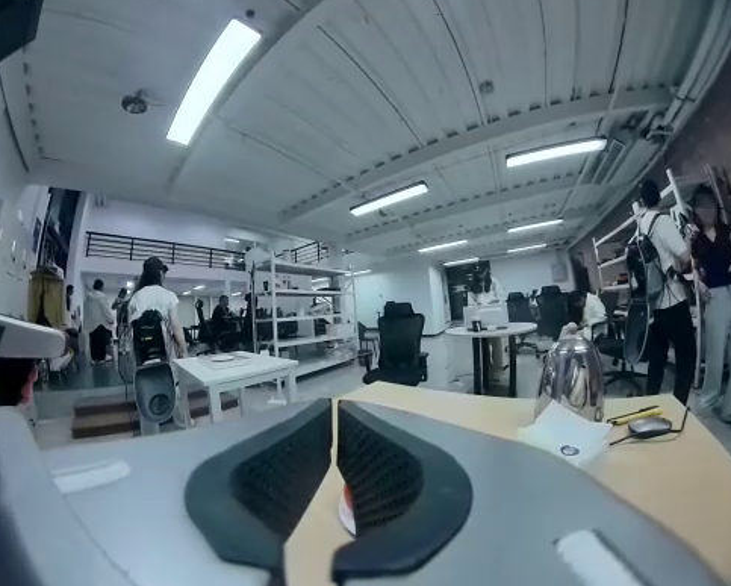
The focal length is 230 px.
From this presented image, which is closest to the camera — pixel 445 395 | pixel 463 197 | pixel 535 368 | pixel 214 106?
pixel 445 395

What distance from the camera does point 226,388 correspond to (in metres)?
0.958

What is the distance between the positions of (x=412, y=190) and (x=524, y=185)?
2262mm

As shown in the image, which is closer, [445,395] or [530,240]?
[445,395]

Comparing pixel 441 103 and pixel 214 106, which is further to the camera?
pixel 441 103

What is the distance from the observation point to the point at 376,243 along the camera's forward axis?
17.011 ft

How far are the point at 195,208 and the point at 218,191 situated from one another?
40.4cm

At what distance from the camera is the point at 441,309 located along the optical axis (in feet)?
16.893

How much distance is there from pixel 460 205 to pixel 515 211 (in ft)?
4.655

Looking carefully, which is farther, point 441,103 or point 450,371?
point 450,371

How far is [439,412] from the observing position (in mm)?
605

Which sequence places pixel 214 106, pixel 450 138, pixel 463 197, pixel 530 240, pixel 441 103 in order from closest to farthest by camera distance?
pixel 214 106 → pixel 441 103 → pixel 450 138 → pixel 463 197 → pixel 530 240

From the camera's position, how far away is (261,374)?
3.704ft

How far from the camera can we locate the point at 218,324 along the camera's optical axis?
3.733 m

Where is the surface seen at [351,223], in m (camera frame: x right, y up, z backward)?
(-0.263, 1.426, -4.560)

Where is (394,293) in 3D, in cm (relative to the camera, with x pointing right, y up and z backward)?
(67.2, 0.1, -534.1)

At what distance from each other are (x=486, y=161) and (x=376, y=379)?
3053 millimetres

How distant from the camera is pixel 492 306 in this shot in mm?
2205

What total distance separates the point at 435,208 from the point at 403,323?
9.150 feet

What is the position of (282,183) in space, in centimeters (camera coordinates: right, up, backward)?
(-111.8, 151.1, -283.3)

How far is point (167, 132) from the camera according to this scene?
115.3cm

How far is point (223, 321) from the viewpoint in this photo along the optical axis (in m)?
3.737

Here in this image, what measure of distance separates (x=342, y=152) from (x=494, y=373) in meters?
3.200
